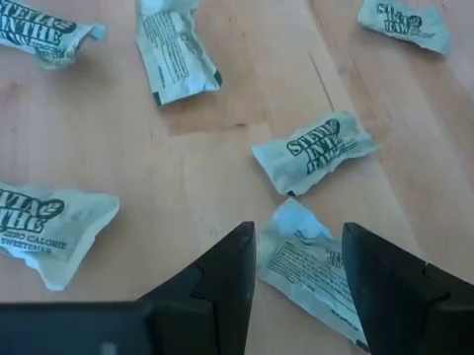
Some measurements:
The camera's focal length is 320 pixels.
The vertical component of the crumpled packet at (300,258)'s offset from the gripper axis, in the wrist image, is 1.2cm down.
